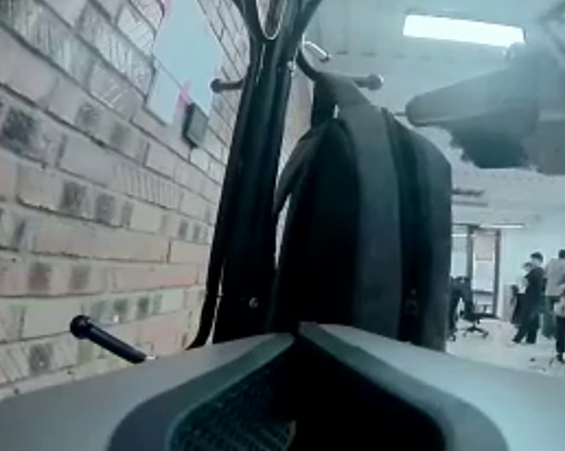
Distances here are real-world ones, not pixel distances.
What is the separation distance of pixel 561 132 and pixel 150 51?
0.63 metres

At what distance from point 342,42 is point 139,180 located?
7.500 feet

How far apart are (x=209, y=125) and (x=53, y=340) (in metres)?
0.61

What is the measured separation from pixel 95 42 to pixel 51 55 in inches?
3.40

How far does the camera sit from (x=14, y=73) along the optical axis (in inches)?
11.75

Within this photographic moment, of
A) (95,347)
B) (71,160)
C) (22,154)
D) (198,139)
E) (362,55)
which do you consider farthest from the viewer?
(362,55)

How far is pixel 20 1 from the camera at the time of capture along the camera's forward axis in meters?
0.27

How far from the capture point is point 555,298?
3840 millimetres

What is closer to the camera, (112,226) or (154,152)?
(112,226)

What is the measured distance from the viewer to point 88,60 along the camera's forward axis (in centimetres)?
40.6

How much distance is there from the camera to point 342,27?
83.62 inches

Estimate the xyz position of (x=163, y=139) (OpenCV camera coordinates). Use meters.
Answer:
(-0.248, -0.174, 0.643)

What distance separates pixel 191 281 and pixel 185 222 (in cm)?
18.0

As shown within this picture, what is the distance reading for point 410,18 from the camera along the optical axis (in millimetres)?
1452

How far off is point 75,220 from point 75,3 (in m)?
0.31

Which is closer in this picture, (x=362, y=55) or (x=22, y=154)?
(x=22, y=154)

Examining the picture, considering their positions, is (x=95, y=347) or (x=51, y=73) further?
(x=95, y=347)

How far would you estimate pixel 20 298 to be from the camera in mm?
373

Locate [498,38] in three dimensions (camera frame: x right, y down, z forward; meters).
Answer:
(1.212, -1.004, 1.445)

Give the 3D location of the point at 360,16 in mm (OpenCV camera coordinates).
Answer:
(549, -1450, 1980)

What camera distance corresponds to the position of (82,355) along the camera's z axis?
0.50 m

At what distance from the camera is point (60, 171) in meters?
0.41

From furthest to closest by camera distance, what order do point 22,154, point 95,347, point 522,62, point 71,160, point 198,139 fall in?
1. point 198,139
2. point 95,347
3. point 71,160
4. point 22,154
5. point 522,62
